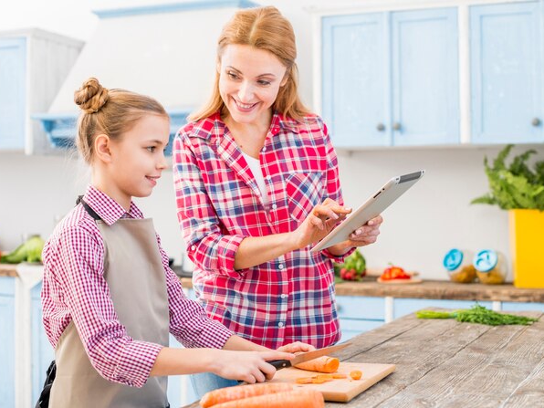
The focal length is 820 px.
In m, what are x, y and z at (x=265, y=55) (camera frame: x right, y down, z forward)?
(-0.02, -0.36, 1.98)

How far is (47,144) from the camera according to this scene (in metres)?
4.91

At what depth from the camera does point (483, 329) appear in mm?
2193

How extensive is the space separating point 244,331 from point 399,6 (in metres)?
2.40

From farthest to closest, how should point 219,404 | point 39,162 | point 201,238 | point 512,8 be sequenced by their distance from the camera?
point 39,162 > point 512,8 > point 201,238 > point 219,404

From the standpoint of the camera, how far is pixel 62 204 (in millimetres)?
5168

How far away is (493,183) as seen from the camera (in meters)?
3.73

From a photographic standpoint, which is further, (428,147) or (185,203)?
(428,147)

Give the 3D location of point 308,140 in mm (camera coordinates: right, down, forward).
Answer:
(97, -167, 2139)

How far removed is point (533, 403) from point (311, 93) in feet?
10.6

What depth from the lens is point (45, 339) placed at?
4484 mm

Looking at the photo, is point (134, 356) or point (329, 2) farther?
point (329, 2)

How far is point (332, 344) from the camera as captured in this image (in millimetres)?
2137

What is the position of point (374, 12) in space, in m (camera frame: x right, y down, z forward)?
(0.50, -0.93, 3.98)

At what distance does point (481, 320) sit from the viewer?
2303 millimetres

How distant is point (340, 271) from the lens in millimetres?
4051

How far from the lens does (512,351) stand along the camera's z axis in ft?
6.16

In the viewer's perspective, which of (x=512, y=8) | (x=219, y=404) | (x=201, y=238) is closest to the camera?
(x=219, y=404)

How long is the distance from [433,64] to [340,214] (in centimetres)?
224

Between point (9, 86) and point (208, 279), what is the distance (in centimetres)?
323

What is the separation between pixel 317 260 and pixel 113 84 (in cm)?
278

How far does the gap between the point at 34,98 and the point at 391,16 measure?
215 cm

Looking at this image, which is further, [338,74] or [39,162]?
[39,162]
